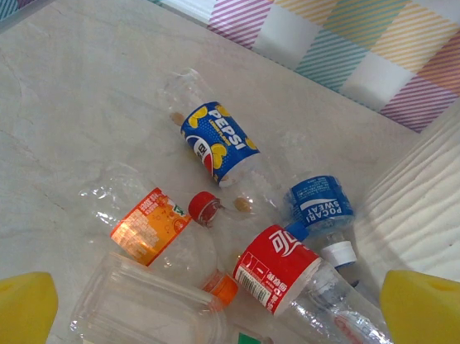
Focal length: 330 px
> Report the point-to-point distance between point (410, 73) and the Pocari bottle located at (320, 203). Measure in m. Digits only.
0.355
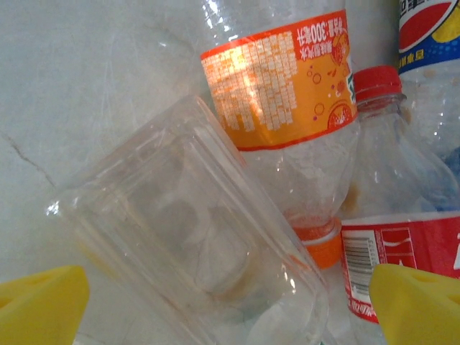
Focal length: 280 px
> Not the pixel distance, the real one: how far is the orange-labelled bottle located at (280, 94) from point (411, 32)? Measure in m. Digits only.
0.112
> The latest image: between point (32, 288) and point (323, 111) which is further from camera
point (323, 111)
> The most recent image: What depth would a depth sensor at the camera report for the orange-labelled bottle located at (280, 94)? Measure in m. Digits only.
0.100
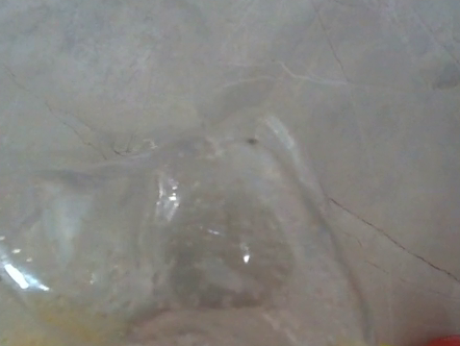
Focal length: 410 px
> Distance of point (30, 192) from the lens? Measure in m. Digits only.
0.087
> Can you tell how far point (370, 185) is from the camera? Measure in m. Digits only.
0.110
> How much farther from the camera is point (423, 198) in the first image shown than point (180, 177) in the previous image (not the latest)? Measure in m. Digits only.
0.129
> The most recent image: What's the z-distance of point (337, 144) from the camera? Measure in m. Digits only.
0.108
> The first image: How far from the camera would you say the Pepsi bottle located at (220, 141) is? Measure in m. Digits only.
0.331
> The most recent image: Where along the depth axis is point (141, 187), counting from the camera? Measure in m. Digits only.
0.090
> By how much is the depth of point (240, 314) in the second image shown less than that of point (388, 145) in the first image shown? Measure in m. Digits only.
0.380
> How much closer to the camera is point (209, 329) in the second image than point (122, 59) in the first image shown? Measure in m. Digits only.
0.280
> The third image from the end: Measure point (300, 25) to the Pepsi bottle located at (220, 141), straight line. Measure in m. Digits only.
0.311
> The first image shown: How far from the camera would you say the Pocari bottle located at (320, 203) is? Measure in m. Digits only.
0.328
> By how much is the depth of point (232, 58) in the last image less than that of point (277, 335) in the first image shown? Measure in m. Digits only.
0.195
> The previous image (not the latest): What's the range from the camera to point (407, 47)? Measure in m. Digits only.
0.159
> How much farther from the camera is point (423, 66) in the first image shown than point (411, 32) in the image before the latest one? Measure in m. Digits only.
0.373
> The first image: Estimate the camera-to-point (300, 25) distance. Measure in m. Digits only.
0.526
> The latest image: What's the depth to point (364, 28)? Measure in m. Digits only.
0.110
